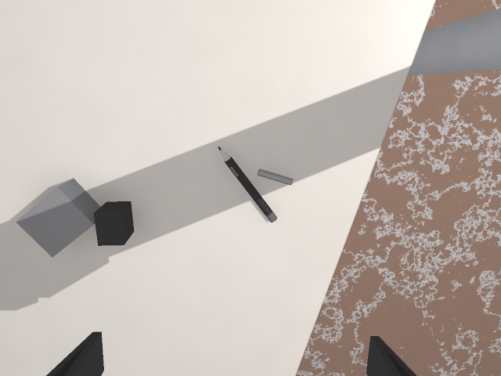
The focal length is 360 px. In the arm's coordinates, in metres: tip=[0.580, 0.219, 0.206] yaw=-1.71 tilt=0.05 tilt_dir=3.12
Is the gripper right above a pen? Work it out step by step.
Pen: at (248, 186)
Where the gripper would land: (239, 178)
Gap right in the image ≈ 0.010 m
Gap up in the image ≈ -0.010 m
Image right, in the arm's axes = (cos(yaw), sin(yaw)) = (cos(-1.71), sin(-1.71)) = (-0.139, -0.990)
Image up, in the arm's axes = (-sin(yaw), cos(yaw)) = (0.990, -0.139)
Move = gap right × image right + gap up × image up = 0.010 × (-0.139, -0.990) + (-0.010) × (0.990, -0.139) = (-0.011, -0.009) m
New position = tip + move = (0.580, 0.219) + (-0.011, -0.009) = (0.569, 0.210) m
Distance to move = √((-0.011)² + (-0.009)²) = 0.014 m
Lined up (within 0.02 m)? 0.014 < 0.02, so yes
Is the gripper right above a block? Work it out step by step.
Block: at (113, 223)
Where the gripper would land: (239, 178)
Gap right in the image ≈ -0.140 m
Gap up in the image ≈ -0.048 m
Image right, in the arm's axes = (cos(yaw), sin(yaw)) = (cos(-1.71), sin(-1.71)) = (-0.139, -0.990)
Image up, in the arm's axes = (-sin(yaw), cos(yaw)) = (0.990, -0.139)
Move = gap right × image right + gap up × image up = -0.140 × (-0.139, -0.990) + (-0.048) × (0.990, -0.139) = (-0.028, 0.145) m
New position = tip + move = (0.580, 0.219) + (-0.028, 0.145) = (0.552, 0.364) m
Distance to move = √((-0.028)² + 0.145²) = 0.148 m
Lined up (within 0.02 m)? 0.148 ≥ 0.02, so no
